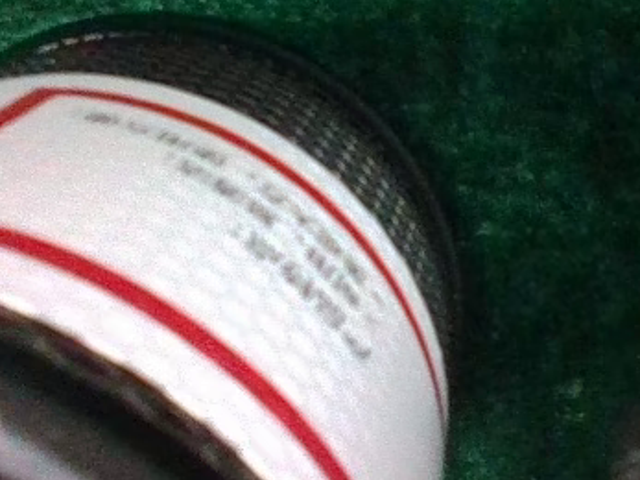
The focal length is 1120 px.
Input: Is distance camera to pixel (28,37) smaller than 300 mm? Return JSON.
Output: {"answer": true}
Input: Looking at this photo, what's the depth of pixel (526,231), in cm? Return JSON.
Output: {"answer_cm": 14.8}
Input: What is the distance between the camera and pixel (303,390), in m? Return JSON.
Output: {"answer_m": 0.080}
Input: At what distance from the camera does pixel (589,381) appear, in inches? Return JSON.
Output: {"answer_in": 6.1}
